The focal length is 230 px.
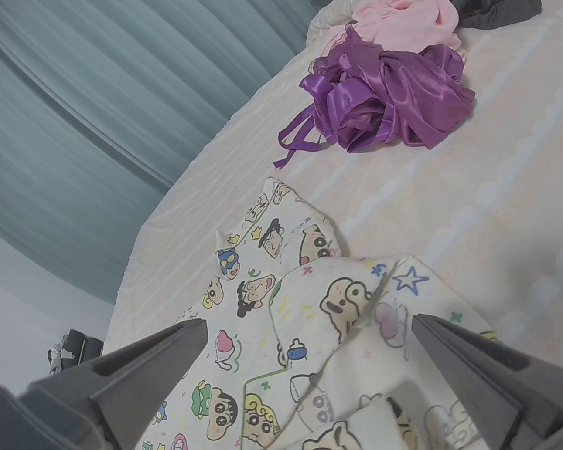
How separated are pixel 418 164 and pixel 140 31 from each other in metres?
1.598

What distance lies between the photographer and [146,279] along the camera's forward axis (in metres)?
0.656

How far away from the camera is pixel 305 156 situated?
343 millimetres

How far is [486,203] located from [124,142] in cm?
173.6

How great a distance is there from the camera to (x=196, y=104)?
1.264 meters

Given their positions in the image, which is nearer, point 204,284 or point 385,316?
point 385,316

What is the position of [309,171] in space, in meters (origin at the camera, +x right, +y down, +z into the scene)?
(0.039, -0.076, 0.314)

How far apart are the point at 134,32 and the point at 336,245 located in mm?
1608

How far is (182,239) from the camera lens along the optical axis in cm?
57.9

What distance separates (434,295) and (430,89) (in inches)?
7.07

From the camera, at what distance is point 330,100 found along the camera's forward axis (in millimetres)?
227

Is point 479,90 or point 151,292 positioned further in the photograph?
point 151,292

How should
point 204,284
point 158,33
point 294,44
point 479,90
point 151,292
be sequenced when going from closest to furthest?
point 479,90 → point 204,284 → point 151,292 → point 158,33 → point 294,44

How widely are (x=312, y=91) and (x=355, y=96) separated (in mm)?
80

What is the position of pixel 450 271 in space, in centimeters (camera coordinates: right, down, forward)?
(11.6, 3.4, 13.0)

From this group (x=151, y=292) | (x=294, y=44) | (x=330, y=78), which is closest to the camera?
(x=330, y=78)

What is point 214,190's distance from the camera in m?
0.589

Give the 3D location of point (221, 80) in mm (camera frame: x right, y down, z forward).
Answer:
(-388, -880, 1215)

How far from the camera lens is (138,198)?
59.88 inches

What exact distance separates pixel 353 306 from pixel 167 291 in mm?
456

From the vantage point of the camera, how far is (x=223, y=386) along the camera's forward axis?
0.681ft

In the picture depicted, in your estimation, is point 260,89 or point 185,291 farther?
point 260,89

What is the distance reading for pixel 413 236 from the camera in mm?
163
